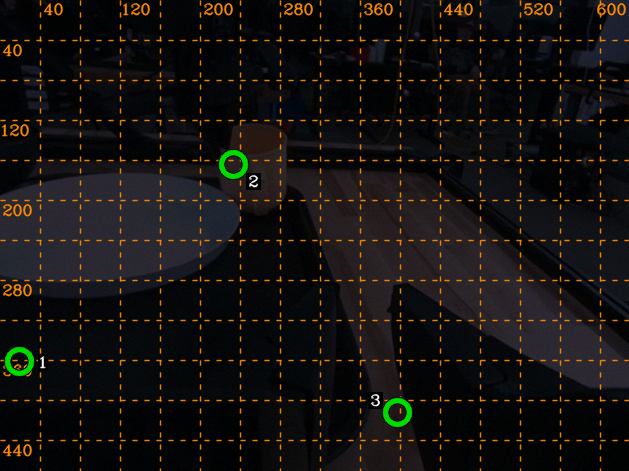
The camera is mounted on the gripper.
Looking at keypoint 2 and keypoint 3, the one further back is keypoint 2.
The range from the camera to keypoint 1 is 29.7 cm.
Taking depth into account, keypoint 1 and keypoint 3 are 25.9 cm apart.
